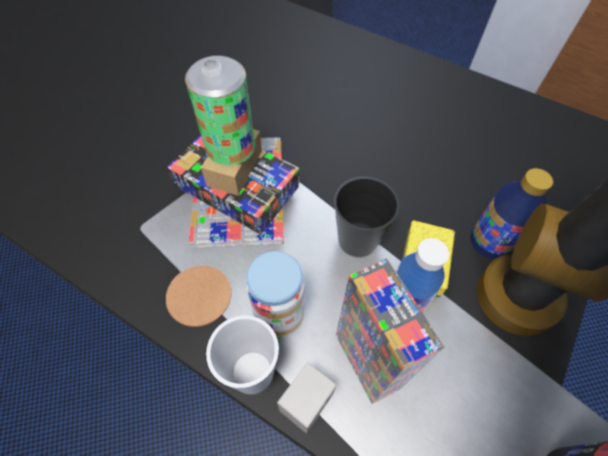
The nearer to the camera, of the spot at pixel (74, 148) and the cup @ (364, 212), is the cup @ (364, 212).
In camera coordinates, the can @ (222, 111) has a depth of 46.9 cm.
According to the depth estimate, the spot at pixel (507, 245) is 56.5 cm from the camera.
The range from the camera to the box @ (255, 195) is 58.0 cm.
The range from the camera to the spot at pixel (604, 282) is 41.5 cm.
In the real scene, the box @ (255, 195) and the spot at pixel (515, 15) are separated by 169.3 cm, point to point.
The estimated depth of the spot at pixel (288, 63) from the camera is 81.7 cm.
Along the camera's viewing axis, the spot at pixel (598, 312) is 142.7 cm out.
